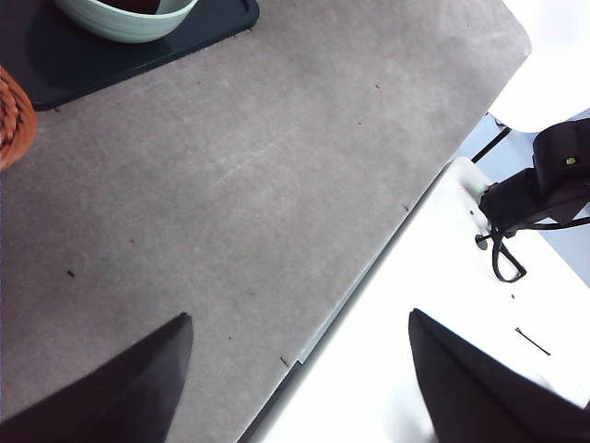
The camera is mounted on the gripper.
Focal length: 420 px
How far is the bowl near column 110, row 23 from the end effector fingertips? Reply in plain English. Distance from the fingertips to the bowl near column 110, row 23: 28.3 cm.
